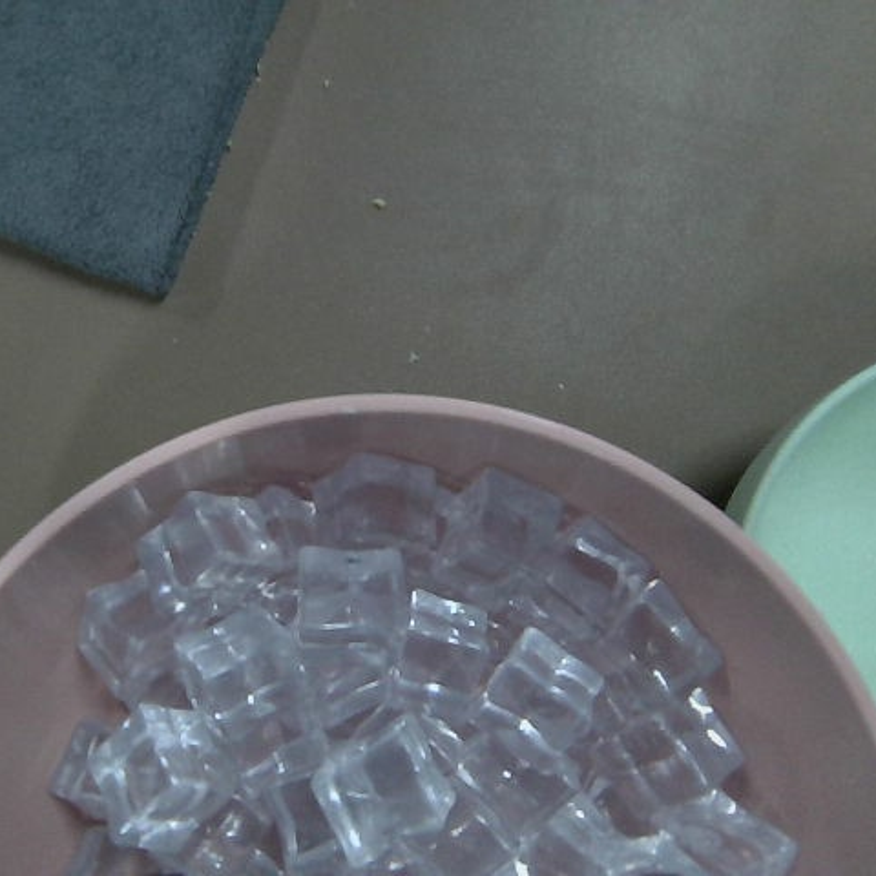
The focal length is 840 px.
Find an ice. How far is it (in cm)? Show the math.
Position in the image: (380, 789)
Edges: (328, 818), (433, 766)
Apparent size = √((433 - 328)² + (818 - 766)²) = 117 px
True size ≈ 2.7 cm
Depth = focal length · true size / apparent size = 840 · 2.7 / 117 = 19.4 cm
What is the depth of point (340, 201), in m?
0.264
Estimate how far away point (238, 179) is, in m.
0.265
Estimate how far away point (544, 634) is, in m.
0.201
